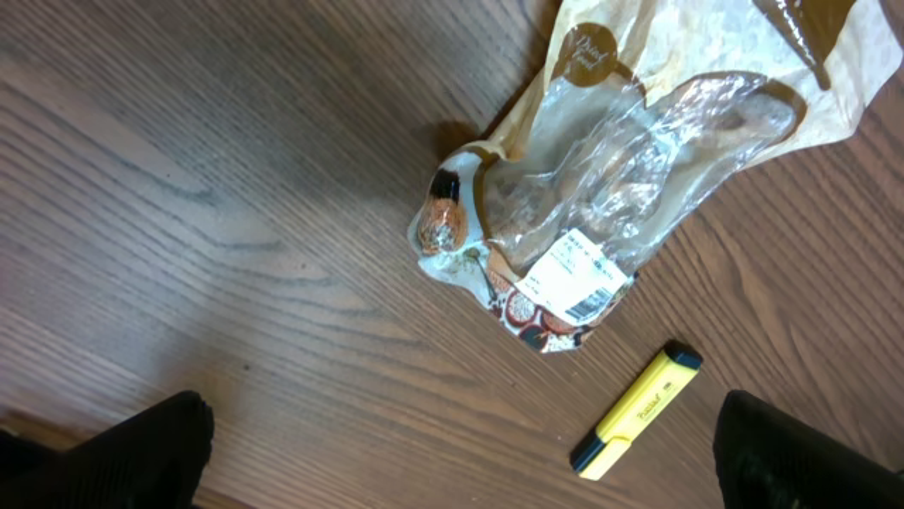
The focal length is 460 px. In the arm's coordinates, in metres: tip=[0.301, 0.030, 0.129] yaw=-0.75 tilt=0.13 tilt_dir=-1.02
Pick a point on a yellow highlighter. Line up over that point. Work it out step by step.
Yellow highlighter: at (673, 368)
Going straight down, the gripper lands at: (420, 223)
Gap right in the image ≈ 0.150 m
Gap up in the image ≈ -0.114 m
Image right, in the arm's axes = (cos(yaw), sin(yaw)) = (cos(-0.75), sin(-0.75)) = (0.732, -0.682)
Image up, in the arm's axes = (-sin(yaw), cos(yaw)) = (0.682, 0.732)
Move = gap right × image right + gap up × image up = 0.150 × (0.732, -0.682) + (-0.114) × (0.682, 0.732) = (0.032, -0.186) m
Goal = tip + move = (0.301, 0.030) + (0.032, -0.186) = (0.333, -0.156) m
Distance to move = √(0.032² + (-0.186)²) = 0.189 m
Lined up to begin with (within 0.02 m)? 0.189 ≥ 0.02, so no
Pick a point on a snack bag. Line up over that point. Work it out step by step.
Snack bag: at (688, 86)
Going straight down, the gripper lands at: (420, 223)
Gap right in the image ≈ 0.106 m
Gap up in the image ≈ 0.049 m
Image right, in the arm's axes = (cos(yaw), sin(yaw)) = (cos(-0.75), sin(-0.75)) = (0.732, -0.682)
Image up, in the arm's axes = (-sin(yaw), cos(yaw)) = (0.682, 0.732)
Move = gap right × image right + gap up × image up = 0.106 × (0.732, -0.682) + 0.049 × (0.682, 0.732) = (0.111, -0.036) m
Goal = tip + move = (0.301, 0.030) + (0.111, -0.036) = (0.412, -0.006) m
Distance to move = √(0.111² + (-0.036)²) = 0.117 m
Lined up to begin with (within 0.02 m)? 0.117 ≥ 0.02, so no
